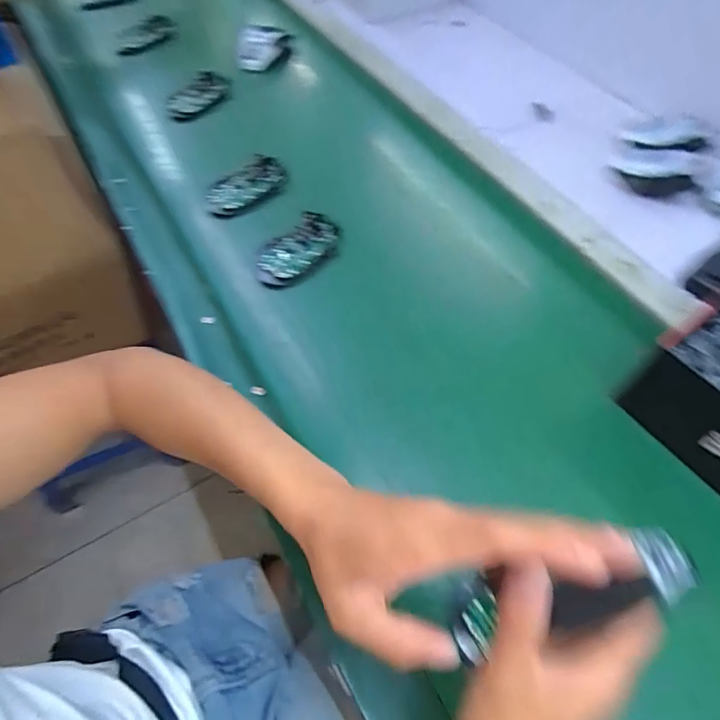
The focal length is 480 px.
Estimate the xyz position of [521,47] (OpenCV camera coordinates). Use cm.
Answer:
(32.8, -63.5, 96.9)

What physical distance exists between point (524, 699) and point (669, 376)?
29.1cm

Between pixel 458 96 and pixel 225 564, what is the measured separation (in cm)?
104.8

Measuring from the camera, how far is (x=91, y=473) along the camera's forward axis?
113.8 centimetres

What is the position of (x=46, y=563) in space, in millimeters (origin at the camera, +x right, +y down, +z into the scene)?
(-697, 453, 1067)

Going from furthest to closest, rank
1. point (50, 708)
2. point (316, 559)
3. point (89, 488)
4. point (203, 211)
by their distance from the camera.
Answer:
point (89, 488) > point (203, 211) > point (50, 708) > point (316, 559)

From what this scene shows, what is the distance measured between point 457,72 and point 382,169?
1.571 feet

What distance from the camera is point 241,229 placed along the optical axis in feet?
1.98

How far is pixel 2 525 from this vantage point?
1094mm

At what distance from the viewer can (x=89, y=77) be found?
824 mm

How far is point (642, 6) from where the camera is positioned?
130.7 cm

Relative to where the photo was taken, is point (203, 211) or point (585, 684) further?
point (203, 211)

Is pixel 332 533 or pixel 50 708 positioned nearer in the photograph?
pixel 332 533

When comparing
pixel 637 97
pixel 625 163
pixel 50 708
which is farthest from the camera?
pixel 637 97

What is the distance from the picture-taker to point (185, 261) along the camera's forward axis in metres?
0.58

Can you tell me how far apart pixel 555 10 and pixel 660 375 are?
1.30 meters

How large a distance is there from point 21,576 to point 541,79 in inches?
61.82

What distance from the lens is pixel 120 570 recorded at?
1.08 m

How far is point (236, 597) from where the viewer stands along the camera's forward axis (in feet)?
1.66

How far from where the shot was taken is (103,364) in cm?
37.6

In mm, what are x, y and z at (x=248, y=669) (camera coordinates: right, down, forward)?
(-106, 294, 453)

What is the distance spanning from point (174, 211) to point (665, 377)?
570 mm

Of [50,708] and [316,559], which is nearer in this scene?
[316,559]
